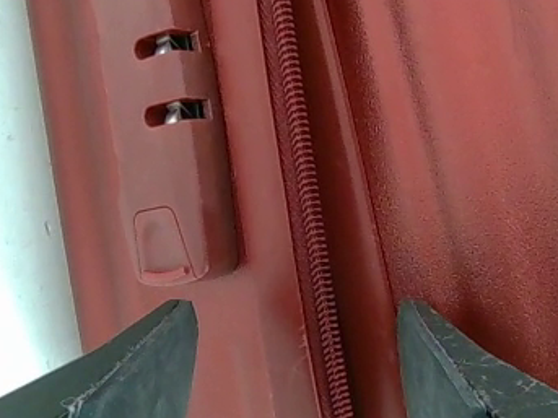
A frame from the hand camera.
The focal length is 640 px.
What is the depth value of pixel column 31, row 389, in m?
Estimated at 0.094 m.
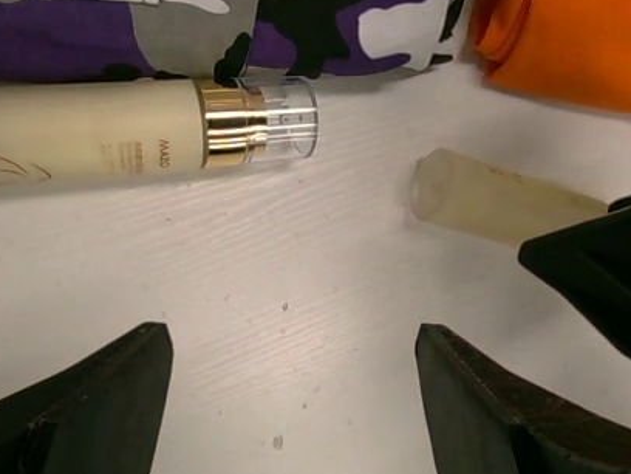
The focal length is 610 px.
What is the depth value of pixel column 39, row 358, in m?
Estimated at 0.303 m.
